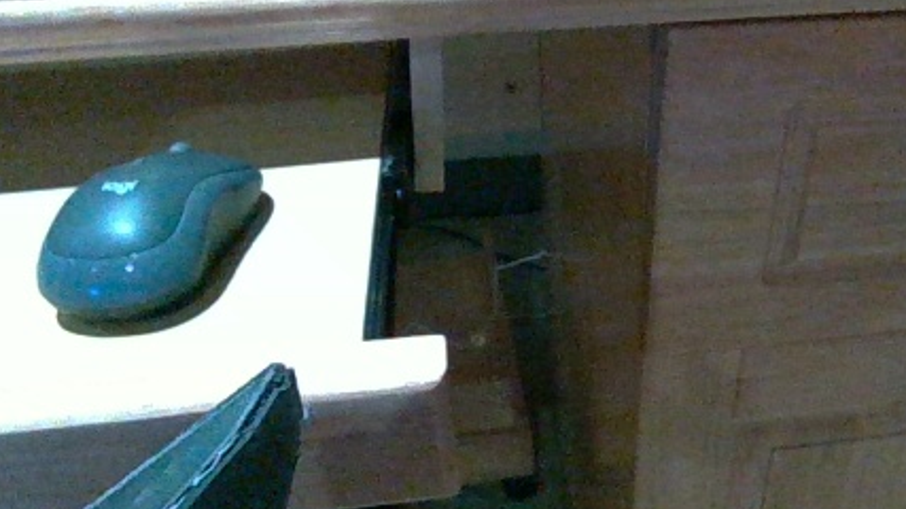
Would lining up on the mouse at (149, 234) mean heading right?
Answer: no
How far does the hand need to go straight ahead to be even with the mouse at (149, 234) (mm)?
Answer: 154
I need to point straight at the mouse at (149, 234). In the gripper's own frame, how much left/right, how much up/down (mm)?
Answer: left 143; down 73
